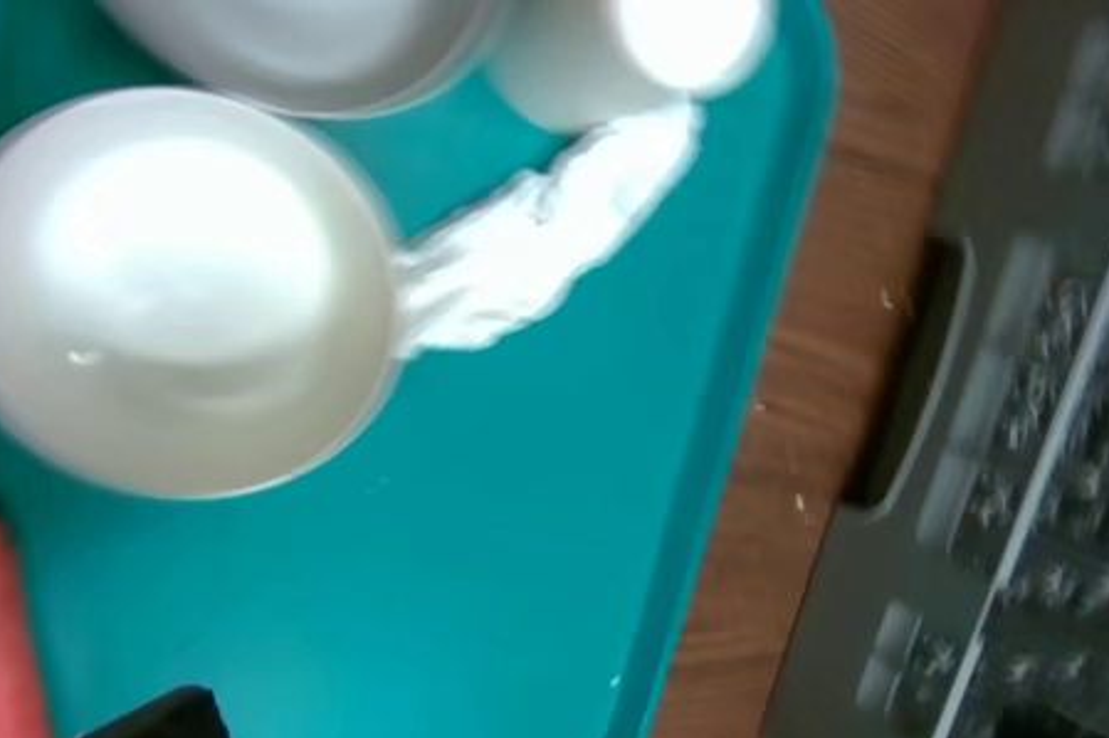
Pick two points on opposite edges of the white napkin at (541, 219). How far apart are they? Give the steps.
True size ≈ 4.4 cm
Edges: (515, 179), (580, 276)
Apparent size = sqrt((580 - 515)^2 + (276 - 179)^2) = 117 px
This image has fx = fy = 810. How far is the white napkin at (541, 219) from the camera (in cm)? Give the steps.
Depth = focal length * true size / apparent size = 810 * 4.4 / 117 = 30.5 cm
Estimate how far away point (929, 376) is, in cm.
41.6
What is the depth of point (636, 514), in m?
0.389
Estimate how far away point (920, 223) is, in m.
0.420
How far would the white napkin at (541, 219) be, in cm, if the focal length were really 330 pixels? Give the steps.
Depth = focal length * true size / apparent size = 330 * 4.4 / 117 = 12.4 cm
